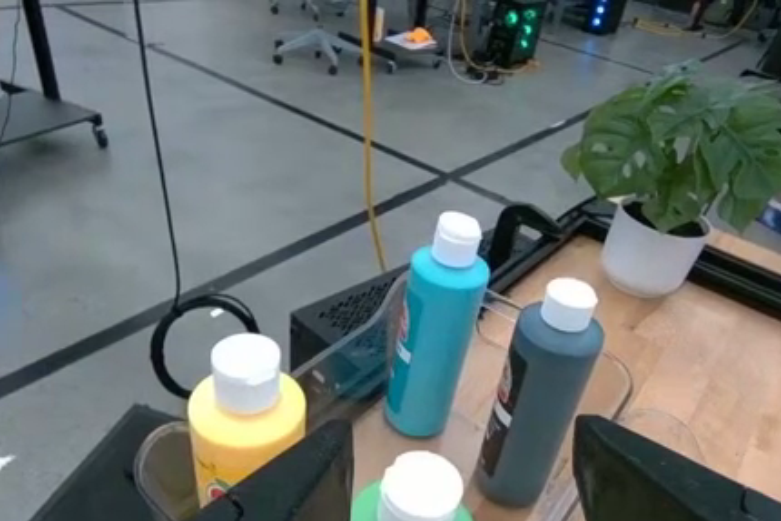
Operator: After turning the picture upside down, would the white cap located at [422, 483] end up nearer the bottom edge than the yellow bottle located at [247, 402]?
1) no 2) yes
Robot: 1) no
Operator: If the image is given a quarter turn clockwise, would the yellow bottle located at [247, 402] end up below or above the white cap located at [422, 483]?
1) above 2) below
Robot: 1) above
Operator: From the camera's perspective, if the gripper moves sideways to knock the yellow bottle located at [247, 402] aside, is the gripper side closest to the yellow bottle located at [247, 402] its left or right?
1) left 2) right
Robot: 1) left
